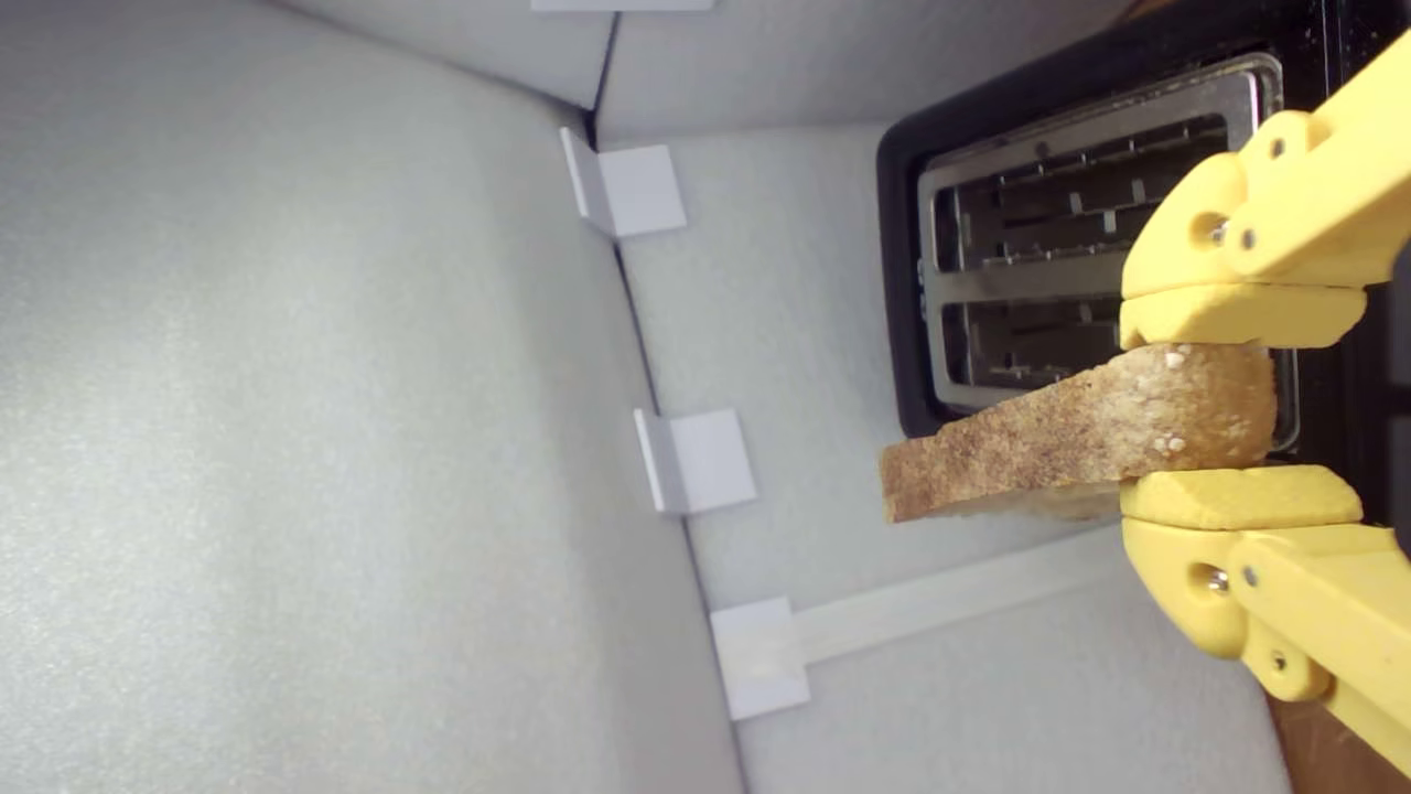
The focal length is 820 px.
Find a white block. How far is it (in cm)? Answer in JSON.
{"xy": [692, 444], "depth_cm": 61.3}
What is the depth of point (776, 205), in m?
0.711
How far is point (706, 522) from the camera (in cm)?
60.6
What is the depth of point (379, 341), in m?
0.445
